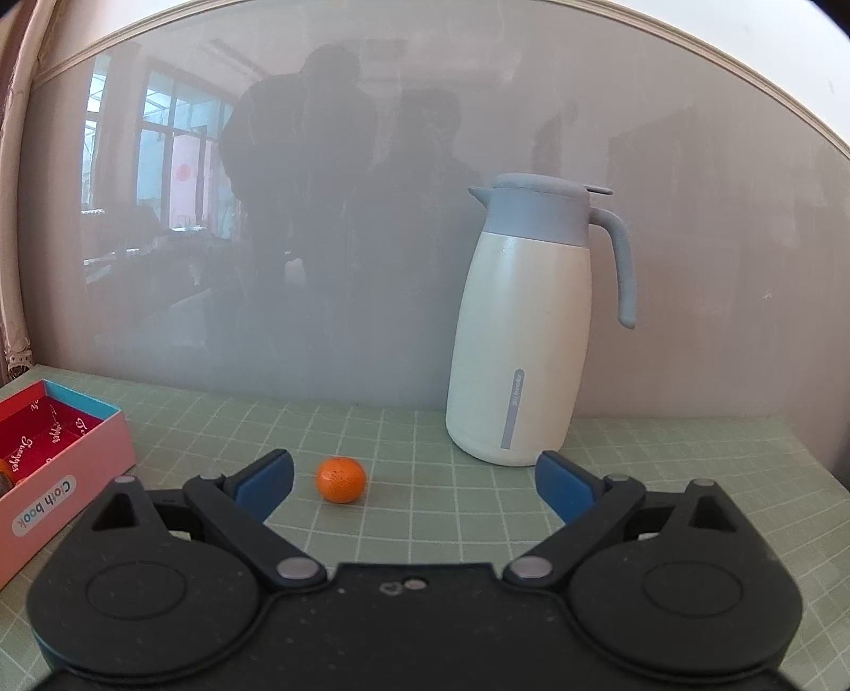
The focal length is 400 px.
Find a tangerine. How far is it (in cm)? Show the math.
Location: (340, 478)
Endpoints: (315, 479), (366, 479)
Span in pixels = 366 - 315 = 51 px
True span ≈ 4.1 cm
Depth = focal length · true span / span in pixels = 400 · 4.1 / 51 = 32.2 cm
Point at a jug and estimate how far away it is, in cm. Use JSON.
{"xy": [524, 320], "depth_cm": 33.1}
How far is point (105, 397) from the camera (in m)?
0.40
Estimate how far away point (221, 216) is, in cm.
43.1
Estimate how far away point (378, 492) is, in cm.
32.9
